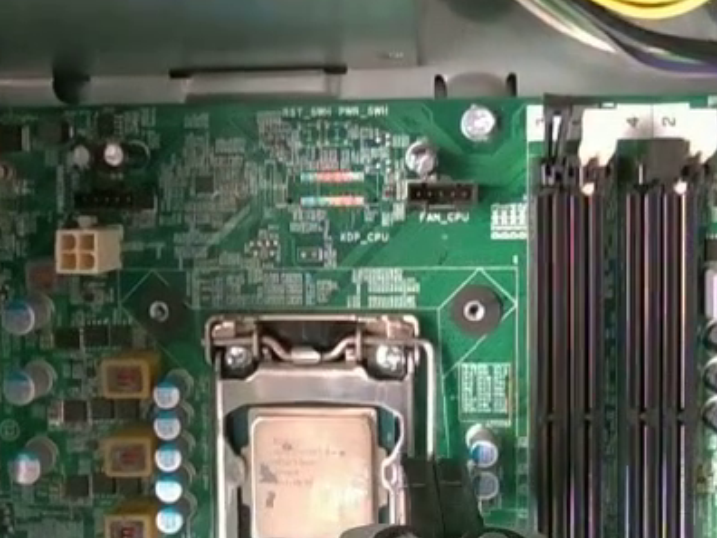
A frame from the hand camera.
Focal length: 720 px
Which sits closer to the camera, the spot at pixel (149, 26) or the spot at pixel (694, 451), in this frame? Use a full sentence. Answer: The nearer to the camera, of the spot at pixel (149, 26) and the spot at pixel (694, 451), is the spot at pixel (149, 26).
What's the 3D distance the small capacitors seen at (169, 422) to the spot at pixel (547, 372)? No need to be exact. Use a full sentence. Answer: distance from the small capacitors seen at (169, 422) to the spot at pixel (547, 372) is roughly 9 centimetres
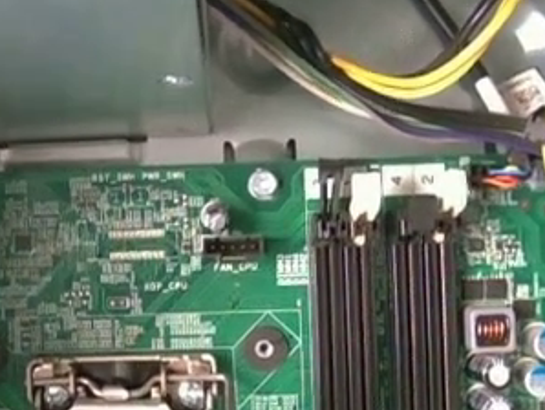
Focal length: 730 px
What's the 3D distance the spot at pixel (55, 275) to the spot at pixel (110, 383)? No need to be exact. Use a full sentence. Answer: distance from the spot at pixel (55, 275) to the spot at pixel (110, 383) is roughly 3 centimetres
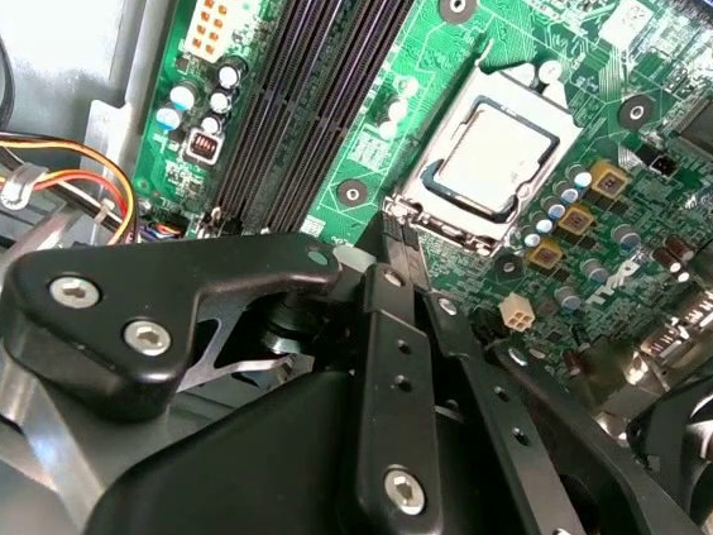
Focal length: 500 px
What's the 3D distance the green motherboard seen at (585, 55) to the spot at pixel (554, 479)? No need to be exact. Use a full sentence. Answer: distance from the green motherboard seen at (585, 55) to the spot at pixel (554, 479) is roughly 14 centimetres
